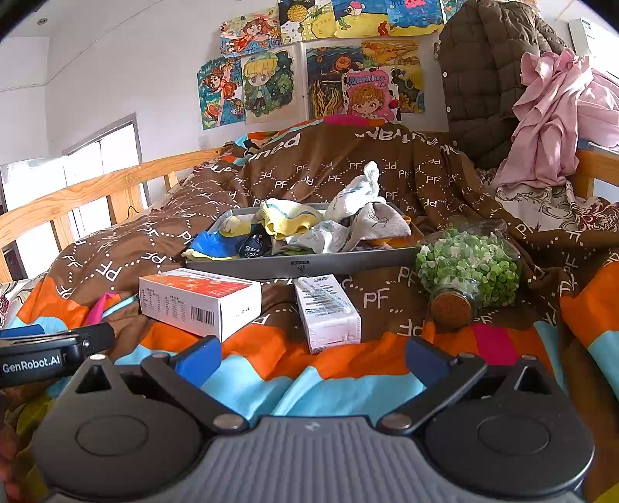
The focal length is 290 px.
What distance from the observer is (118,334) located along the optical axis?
25.7 cm

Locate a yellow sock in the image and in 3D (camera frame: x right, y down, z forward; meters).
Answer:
[288, 220], at (-0.042, -0.082, 0.483)

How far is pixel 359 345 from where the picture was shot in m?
0.274

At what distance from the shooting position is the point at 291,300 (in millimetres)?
349

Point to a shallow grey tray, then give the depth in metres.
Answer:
(309, 264), 0.383 metres

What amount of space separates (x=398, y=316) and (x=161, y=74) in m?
1.720

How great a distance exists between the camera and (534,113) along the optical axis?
17.06 inches

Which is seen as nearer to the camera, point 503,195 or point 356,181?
point 356,181

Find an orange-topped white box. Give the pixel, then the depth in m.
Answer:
(197,300), 0.263 m

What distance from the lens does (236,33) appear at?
1.030 m

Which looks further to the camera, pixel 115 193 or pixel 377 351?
pixel 115 193

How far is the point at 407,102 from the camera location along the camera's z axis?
3.533 feet

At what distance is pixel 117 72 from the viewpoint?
1177mm

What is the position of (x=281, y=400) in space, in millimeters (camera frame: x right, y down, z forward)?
(-24, 99, 201)

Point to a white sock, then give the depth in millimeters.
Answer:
(354,195), 428 millimeters

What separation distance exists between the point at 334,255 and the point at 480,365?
0.304 m

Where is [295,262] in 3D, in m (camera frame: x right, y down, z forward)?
(-0.023, -0.008, 0.381)

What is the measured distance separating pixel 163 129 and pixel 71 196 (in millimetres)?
1117

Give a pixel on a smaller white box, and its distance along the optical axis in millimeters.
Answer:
(327, 309), 289 millimeters

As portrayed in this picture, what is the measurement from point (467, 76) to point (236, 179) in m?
0.833

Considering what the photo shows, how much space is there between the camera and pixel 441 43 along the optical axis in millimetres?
726
